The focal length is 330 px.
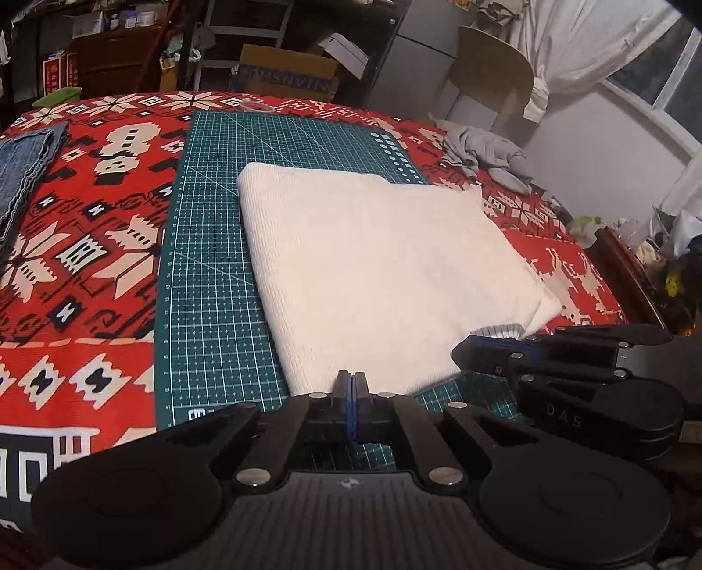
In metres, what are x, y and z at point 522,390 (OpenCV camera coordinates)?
(0.084, 0.041, 0.142)

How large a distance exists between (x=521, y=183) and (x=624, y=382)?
49.4 centimetres

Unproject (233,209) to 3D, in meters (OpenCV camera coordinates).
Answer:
(-0.099, -0.082, 0.255)

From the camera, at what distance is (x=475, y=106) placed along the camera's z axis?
59.04 inches

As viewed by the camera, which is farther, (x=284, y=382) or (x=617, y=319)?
(x=617, y=319)

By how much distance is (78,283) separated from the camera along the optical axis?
0.17 m

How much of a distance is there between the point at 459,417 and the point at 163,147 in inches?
14.58

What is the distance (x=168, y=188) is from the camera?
0.25 m

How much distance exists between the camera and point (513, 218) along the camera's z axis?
0.44 metres

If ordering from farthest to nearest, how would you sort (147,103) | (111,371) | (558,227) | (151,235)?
1. (558,227)
2. (147,103)
3. (151,235)
4. (111,371)

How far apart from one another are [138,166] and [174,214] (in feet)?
0.32

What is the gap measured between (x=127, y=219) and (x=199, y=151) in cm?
12.5

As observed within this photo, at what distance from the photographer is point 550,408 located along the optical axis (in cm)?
12.5

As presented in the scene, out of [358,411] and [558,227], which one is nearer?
[358,411]

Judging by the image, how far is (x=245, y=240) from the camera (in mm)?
237

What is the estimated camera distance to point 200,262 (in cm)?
21.2

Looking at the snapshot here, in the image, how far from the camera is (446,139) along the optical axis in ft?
1.67

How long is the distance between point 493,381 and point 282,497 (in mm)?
216

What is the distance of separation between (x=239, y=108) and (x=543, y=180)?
1382mm

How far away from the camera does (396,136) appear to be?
475 millimetres

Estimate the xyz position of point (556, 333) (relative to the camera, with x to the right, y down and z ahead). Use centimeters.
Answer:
(13.4, 1.8, 18.2)

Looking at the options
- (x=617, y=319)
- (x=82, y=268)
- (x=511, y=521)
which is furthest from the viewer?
(x=617, y=319)

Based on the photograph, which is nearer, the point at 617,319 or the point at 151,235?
the point at 151,235
